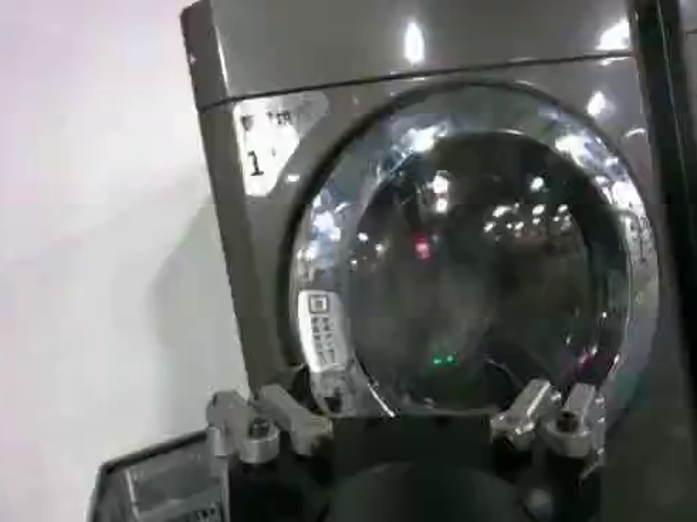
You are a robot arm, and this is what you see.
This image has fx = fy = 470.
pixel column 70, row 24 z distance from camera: 1199 millimetres
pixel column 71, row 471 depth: 1107 millimetres
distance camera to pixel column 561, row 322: 667 millimetres
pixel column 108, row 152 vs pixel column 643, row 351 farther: pixel column 108, row 152
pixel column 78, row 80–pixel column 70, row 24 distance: 141 millimetres
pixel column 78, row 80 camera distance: 1189 millimetres
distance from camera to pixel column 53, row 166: 1158 millimetres
